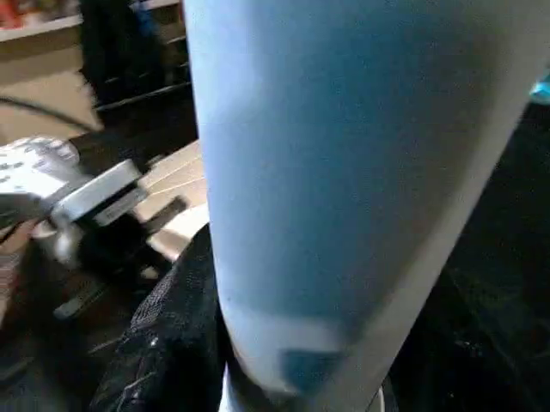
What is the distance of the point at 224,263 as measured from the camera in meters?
0.062

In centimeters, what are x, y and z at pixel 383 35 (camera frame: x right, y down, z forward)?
(1.1, -1.8, 3.5)

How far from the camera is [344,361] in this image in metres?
0.067

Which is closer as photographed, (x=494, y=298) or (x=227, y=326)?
(x=227, y=326)

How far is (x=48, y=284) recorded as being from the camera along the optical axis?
0.341 metres

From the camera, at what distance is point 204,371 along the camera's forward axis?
0.067m

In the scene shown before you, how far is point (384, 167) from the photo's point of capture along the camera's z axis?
0.044 m

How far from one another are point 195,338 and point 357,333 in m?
0.030

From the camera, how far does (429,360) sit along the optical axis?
0.068 m

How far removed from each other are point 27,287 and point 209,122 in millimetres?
392

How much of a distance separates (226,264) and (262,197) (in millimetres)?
19

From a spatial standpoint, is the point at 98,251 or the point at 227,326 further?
the point at 98,251

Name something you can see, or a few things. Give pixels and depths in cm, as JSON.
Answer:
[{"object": "pale leg", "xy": [343, 172], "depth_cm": 4.4}]

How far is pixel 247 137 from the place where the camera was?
0.045 metres

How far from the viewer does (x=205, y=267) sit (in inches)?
2.99

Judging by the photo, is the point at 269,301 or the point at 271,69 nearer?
the point at 271,69

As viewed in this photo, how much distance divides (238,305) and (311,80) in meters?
0.044

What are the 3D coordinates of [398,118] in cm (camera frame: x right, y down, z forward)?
(1.5, -1.1, 4.0)
